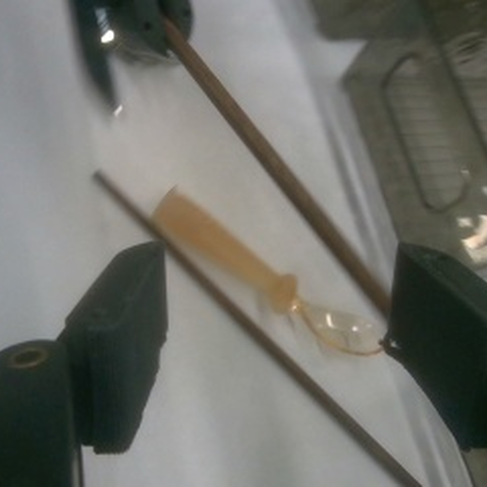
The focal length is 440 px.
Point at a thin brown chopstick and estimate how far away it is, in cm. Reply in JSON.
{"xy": [339, 414], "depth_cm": 21.2}
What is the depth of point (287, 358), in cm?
21.3
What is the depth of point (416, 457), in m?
0.22
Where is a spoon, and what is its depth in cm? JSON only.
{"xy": [345, 331], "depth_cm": 22.9}
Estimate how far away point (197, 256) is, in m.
0.22
